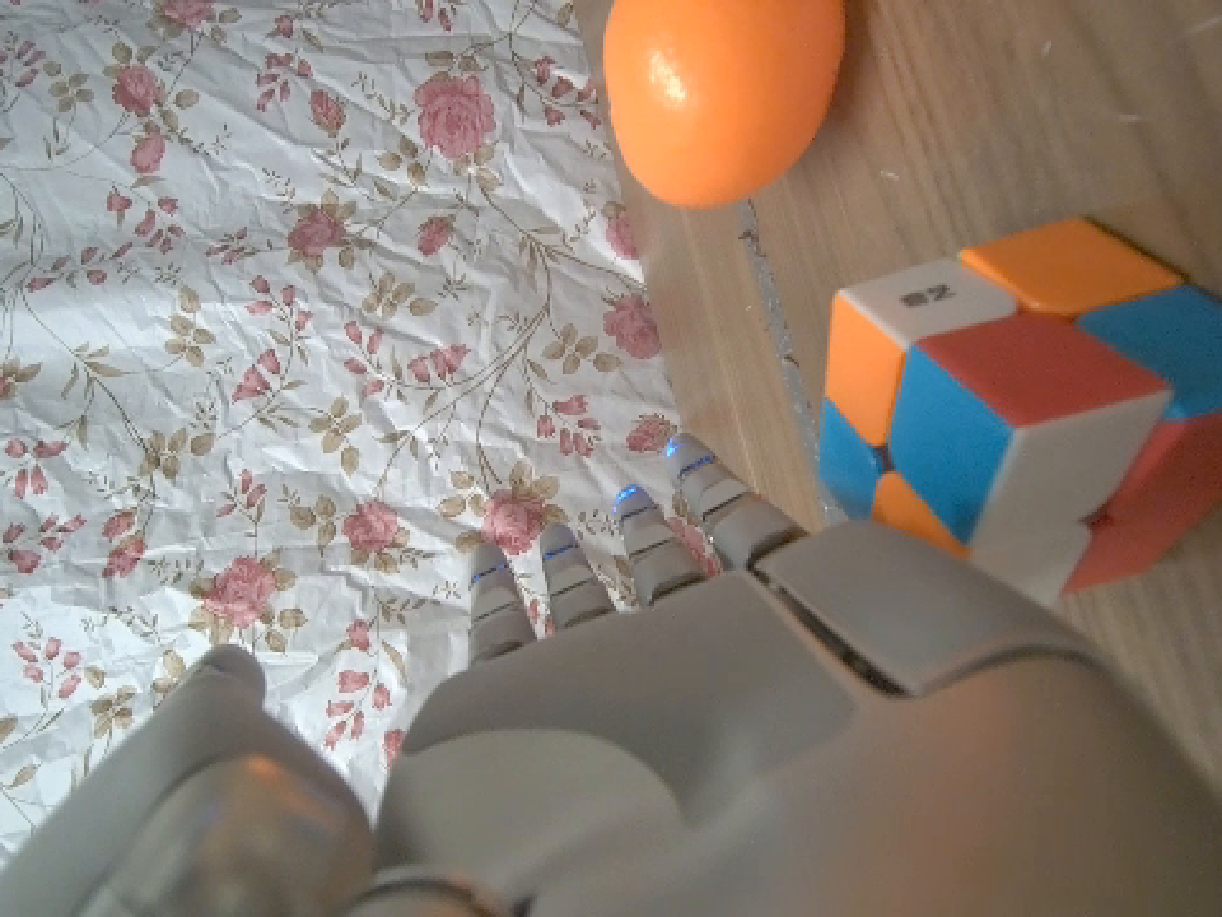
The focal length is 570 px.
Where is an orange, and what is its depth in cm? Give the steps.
Pixel: (726, 90)
Endpoints: (609, 104), (831, 104)
Span in the image = 831 - 609 = 222 px
Real span ~ 6.7 cm
Distance = focal length * real span / span in the image = 570 * 6.7 / 222 = 17.2 cm
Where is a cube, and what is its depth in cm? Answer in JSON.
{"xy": [1057, 393], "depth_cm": 8.8}
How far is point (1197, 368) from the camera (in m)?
0.09
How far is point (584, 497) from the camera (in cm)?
51.8
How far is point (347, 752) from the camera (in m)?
0.48
